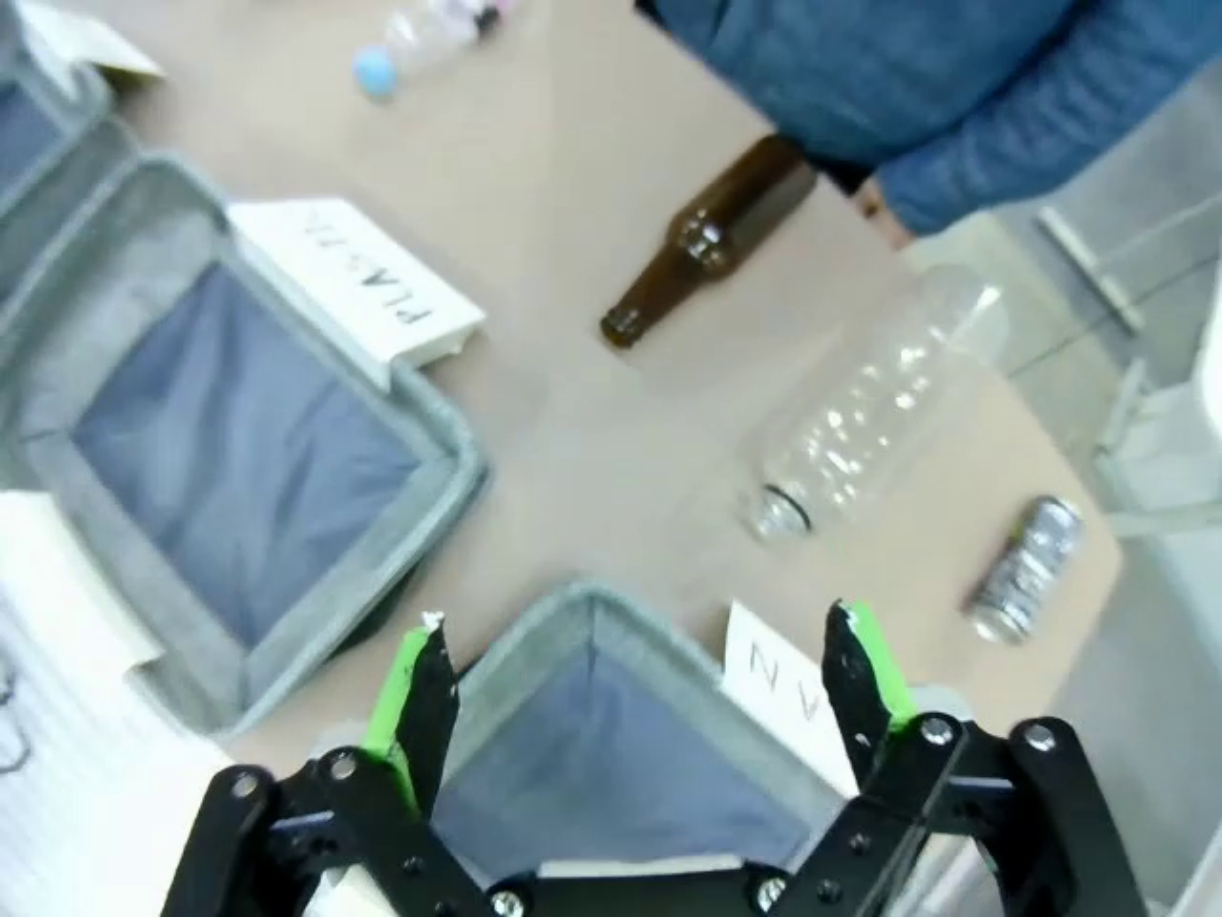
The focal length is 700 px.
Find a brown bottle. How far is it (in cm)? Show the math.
Pixel: (760, 190)
Edge pixels: (675, 216), (732, 273)
Size in the image = sqrt((732 - 675)**2 + (273 - 216)**2) = 81 px
True size ~ 5.1 cm
Distance = focal length * true size / size in the image = 700 * 5.1 / 81 = 44.1 cm
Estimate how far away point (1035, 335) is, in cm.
155.6
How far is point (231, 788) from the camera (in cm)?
9.0
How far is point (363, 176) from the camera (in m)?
0.430
